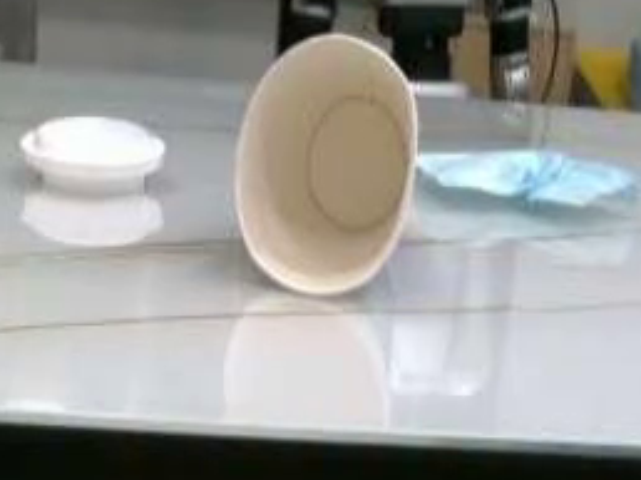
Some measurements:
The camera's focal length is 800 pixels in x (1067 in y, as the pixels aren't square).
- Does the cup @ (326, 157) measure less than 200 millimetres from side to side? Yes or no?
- yes
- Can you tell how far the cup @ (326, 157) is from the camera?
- 388 millimetres
